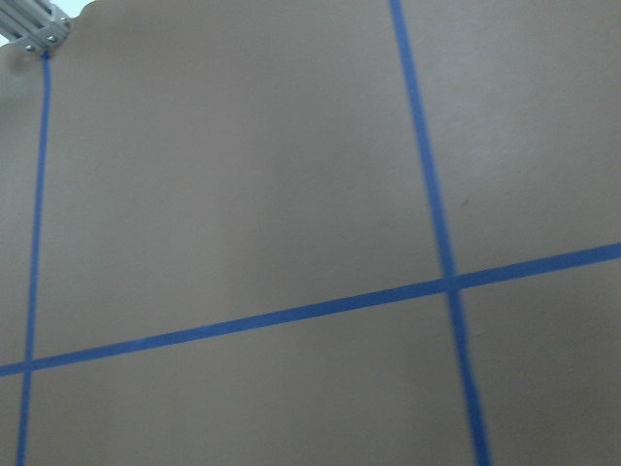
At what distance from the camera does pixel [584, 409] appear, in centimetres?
29.8

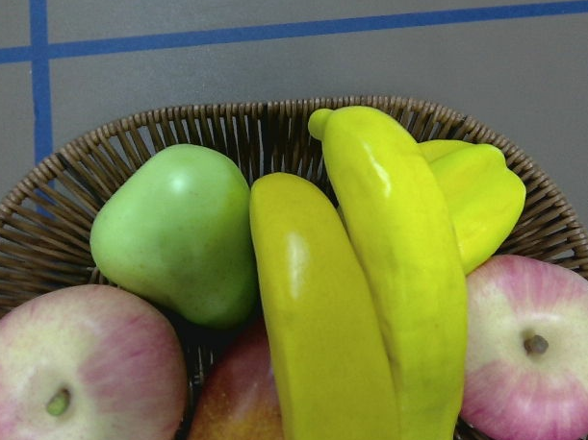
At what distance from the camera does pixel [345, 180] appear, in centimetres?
16.0

